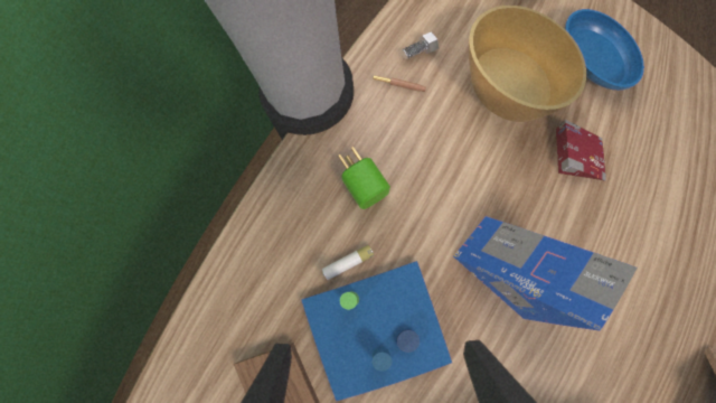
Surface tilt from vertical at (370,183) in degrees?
89

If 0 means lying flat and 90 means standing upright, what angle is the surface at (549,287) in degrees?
55

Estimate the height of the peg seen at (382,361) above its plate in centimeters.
2.6

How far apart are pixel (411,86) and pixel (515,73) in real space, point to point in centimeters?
11.2

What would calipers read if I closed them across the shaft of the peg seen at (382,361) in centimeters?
1.5

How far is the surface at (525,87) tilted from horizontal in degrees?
0

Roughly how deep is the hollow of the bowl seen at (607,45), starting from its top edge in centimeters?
2.2

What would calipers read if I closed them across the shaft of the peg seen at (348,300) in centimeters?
1.2

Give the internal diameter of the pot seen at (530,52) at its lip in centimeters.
10.9

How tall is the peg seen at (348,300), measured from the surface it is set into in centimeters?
4.1

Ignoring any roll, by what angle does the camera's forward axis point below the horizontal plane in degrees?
76

